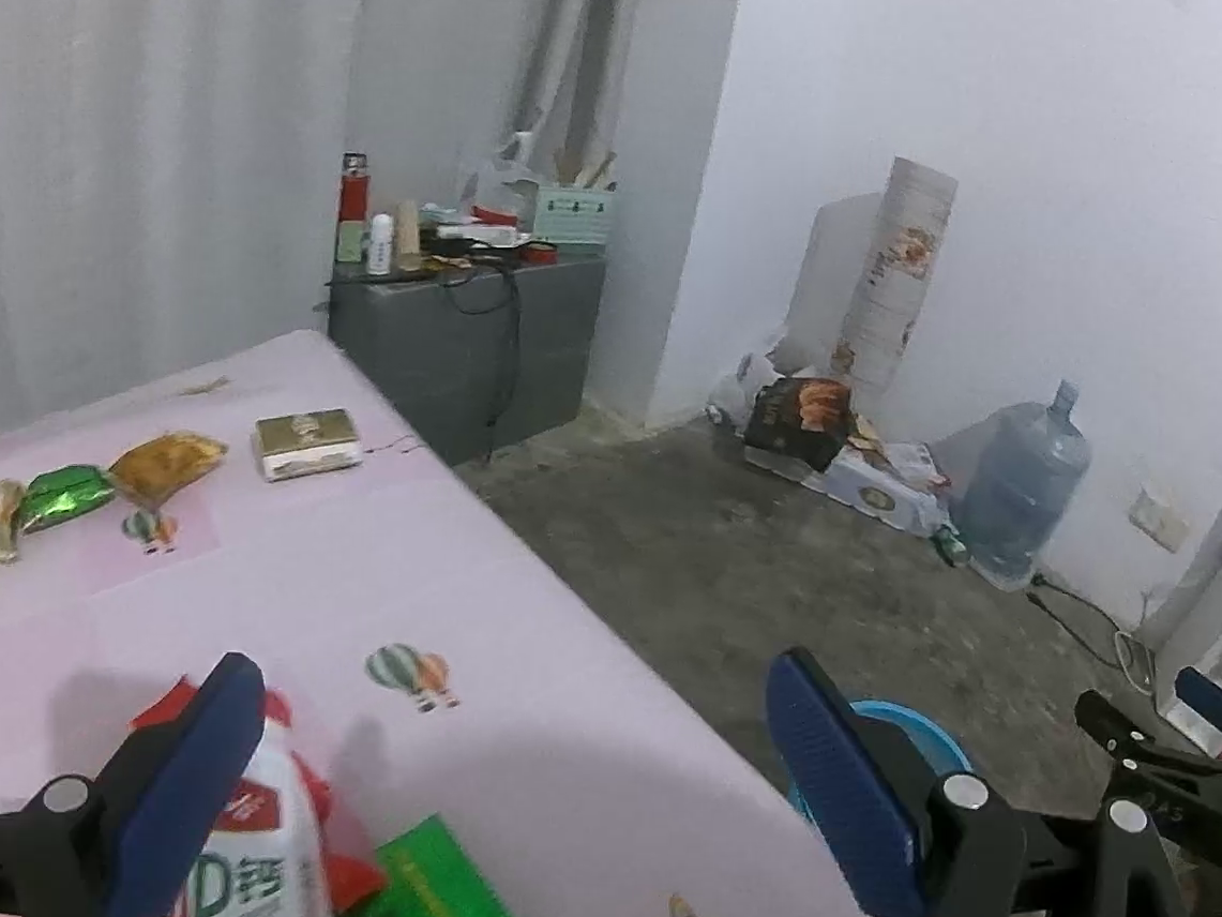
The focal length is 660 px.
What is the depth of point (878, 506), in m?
1.38
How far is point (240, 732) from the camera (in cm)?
9.5
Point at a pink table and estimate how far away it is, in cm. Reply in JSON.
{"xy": [258, 615], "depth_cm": 36.7}
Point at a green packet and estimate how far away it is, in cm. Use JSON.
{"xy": [65, 497], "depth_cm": 39.2}
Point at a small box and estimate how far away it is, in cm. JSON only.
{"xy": [306, 444], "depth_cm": 47.4}
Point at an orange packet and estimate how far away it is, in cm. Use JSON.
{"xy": [167, 465], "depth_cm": 42.5}
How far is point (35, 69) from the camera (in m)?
0.60
